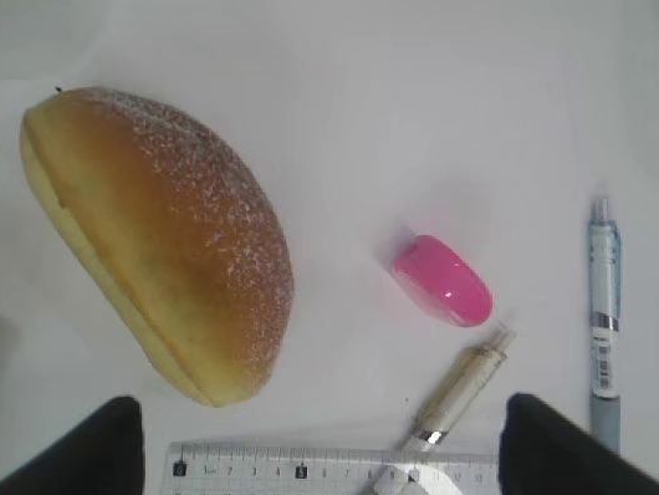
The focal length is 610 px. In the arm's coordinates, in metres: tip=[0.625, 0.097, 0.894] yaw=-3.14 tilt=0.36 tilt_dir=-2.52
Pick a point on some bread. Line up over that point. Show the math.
Bread: pixel (157, 205)
Going straight down, the gripper lands at: (250, 341)
Gap right in the image ≈ -0.027 m
Gap up in the image ≈ 0.043 m
Image right, in the arm's axes = (cos(yaw), sin(yaw)) = (cos(-3.14), sin(-3.14)) = (-1.000, -0.002)
Image up, in the arm's axes = (-sin(yaw), cos(yaw)) = (0.002, -1.000)
Move = gap right × image right + gap up × image up = -0.027 × (-1.000, -0.002) + 0.043 × (0.002, -1.000) = (0.027, -0.043) m
New position = tip + move = (0.625, 0.097) + (0.027, -0.043) = (0.652, 0.054) m
Distance to move = √(0.027² + (-0.043)²) = 0.051 m
Lined up before moving (within 0.02 m)? 0.051 ≥ 0.02, so no
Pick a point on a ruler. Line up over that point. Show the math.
Ruler: pixel (213, 479)
Going straight down, the gripper lands at: (250, 341)
Gap right in the image ≈ -0.006 m
Gap up in the image ≈ -0.071 m
Image right, in the arm's axes = (cos(yaw), sin(yaw)) = (cos(-3.14), sin(-3.14)) = (-1.000, -0.002)
Image up, in the arm's axes = (-sin(yaw), cos(yaw)) = (0.002, -1.000)
Move = gap right × image right + gap up × image up = -0.006 × (-1.000, -0.002) + (-0.071) × (0.002, -1.000) = (0.006, 0.071) m
New position = tip + move = (0.625, 0.097) + (0.006, 0.071) = (0.631, 0.168) m
Distance to move = √(0.006² + 0.071²) = 0.071 m
Lined up before moving (within 0.02 m)? 0.071 ≥ 0.02, so no
